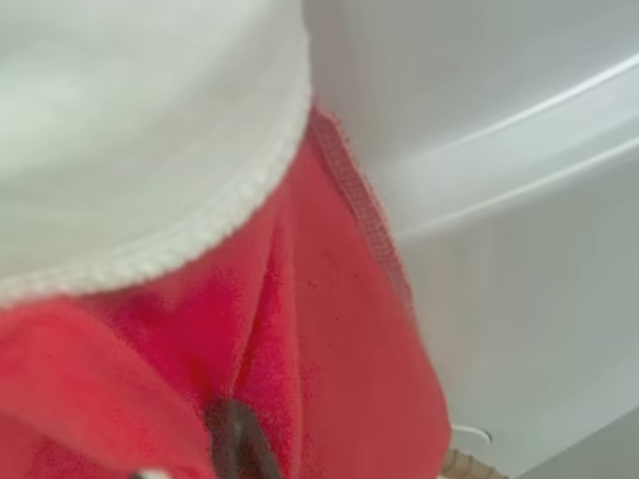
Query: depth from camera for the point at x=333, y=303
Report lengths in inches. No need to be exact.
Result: 5 inches
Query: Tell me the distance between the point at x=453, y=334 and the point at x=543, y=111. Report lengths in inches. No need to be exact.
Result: 4 inches
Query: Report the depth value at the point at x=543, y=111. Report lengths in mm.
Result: 173 millimetres
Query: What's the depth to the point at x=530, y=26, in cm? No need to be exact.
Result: 16 centimetres
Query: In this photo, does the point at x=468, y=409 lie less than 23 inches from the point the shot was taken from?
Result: yep
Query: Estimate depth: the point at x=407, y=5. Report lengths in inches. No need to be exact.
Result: 6 inches
